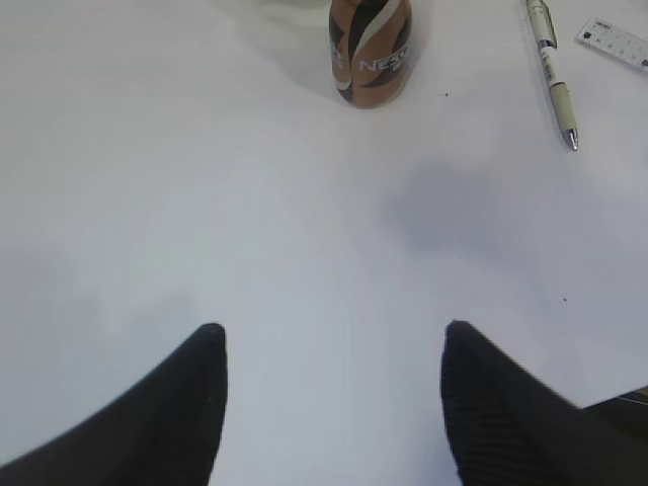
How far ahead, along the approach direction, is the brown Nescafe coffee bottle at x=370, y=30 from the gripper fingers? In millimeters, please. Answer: 229
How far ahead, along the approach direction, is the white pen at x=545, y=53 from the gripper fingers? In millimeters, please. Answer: 322
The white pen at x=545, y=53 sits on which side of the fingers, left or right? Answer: right
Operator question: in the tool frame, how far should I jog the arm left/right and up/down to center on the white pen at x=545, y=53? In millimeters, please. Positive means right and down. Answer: 171, -58
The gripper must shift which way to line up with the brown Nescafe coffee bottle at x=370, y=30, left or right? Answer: right
